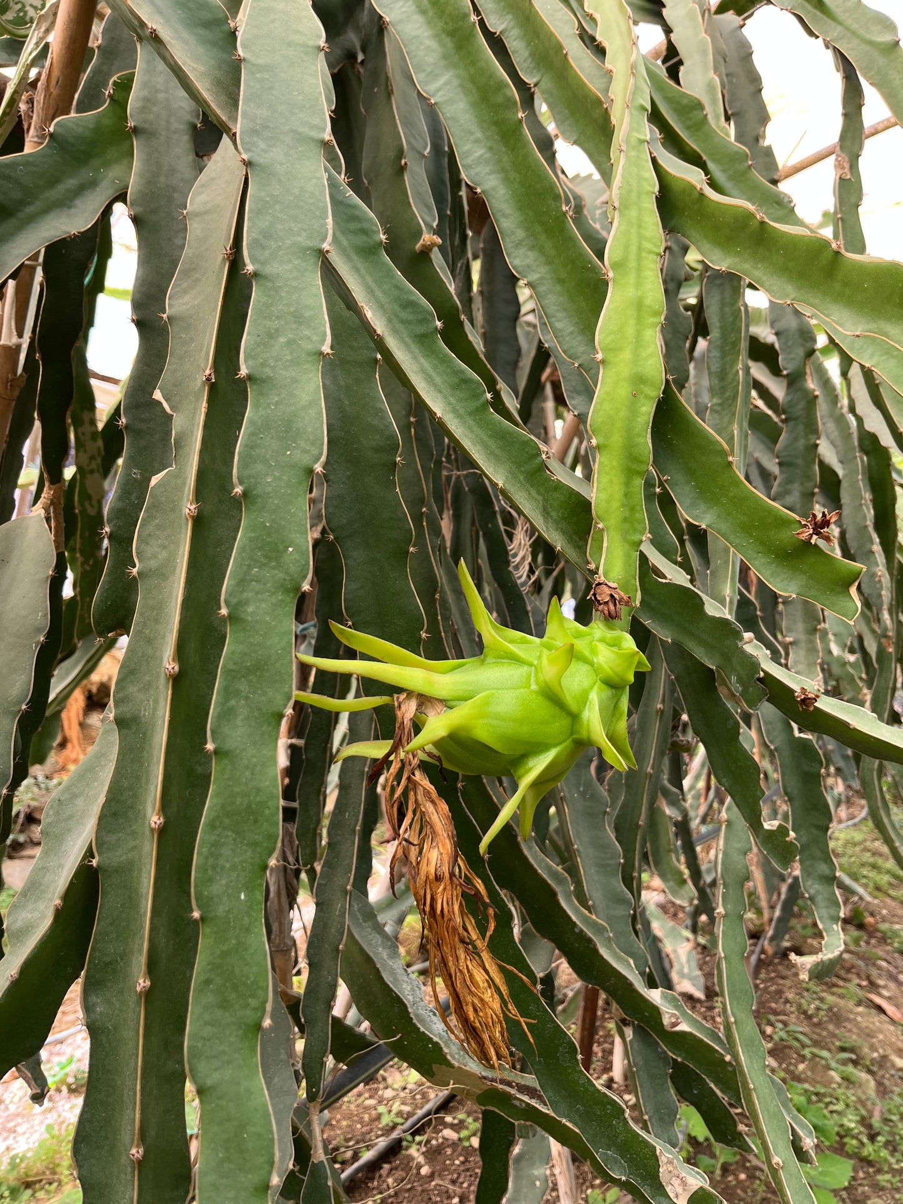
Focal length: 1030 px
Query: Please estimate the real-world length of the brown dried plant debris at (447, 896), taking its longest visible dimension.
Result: 168 mm
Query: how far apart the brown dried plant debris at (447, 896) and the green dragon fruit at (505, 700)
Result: 89 mm
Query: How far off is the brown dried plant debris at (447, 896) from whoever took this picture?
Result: 437 mm
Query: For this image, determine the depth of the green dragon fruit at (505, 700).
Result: 425 mm
